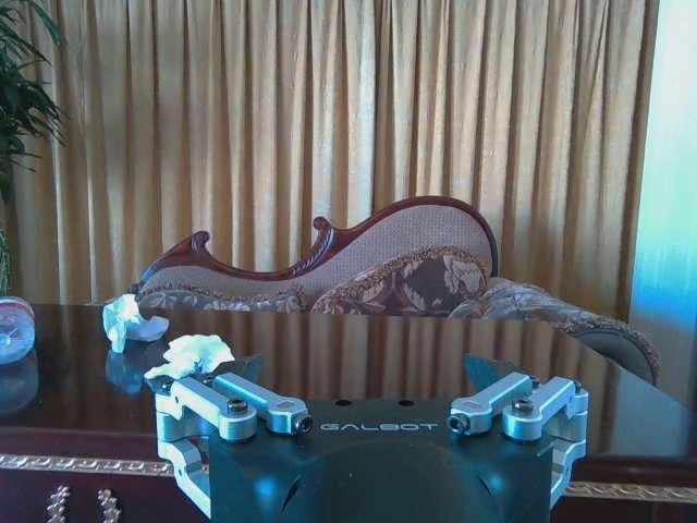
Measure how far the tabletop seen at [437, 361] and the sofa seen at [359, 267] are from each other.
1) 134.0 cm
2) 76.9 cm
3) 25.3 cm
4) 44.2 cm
1) 134.0 cm
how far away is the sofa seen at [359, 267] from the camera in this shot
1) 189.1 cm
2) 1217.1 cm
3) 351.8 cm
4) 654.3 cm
1) 189.1 cm
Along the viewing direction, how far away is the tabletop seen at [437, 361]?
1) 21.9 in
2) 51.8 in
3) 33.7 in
1) 21.9 in
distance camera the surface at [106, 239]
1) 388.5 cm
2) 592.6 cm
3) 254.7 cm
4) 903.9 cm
3) 254.7 cm
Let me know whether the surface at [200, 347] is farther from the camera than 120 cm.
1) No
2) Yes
1) No
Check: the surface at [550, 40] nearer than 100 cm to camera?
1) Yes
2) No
2) No
